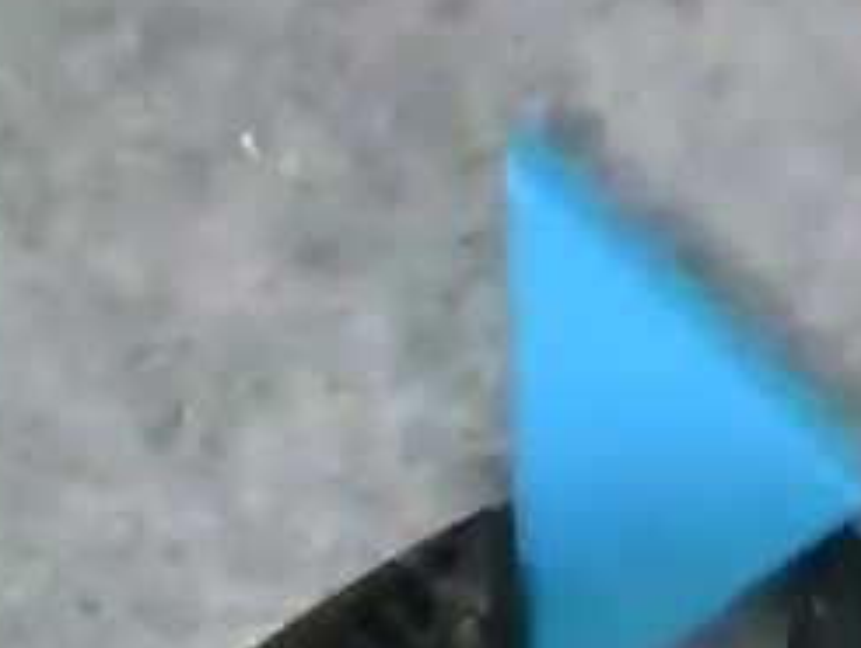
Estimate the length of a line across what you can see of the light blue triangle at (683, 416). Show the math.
Real size ~ 2.4 cm
Endpoints: (509, 428), (838, 406)
Size in pixels = sqrt((838 - 509)**2 + (428 - 406)**2) = 330 px
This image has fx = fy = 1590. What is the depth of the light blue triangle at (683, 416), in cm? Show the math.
Distance from the camera = focal length * real size / size in pixels = 1590 * 2.4 / 330 = 11.6 cm
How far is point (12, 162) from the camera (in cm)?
10.7
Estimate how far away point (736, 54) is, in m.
0.102
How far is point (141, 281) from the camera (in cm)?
11.1
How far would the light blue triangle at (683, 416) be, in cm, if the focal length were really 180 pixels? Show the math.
Distance from the camera = focal length * real size / size in pixels = 180 * 2.4 / 330 = 1.3 cm
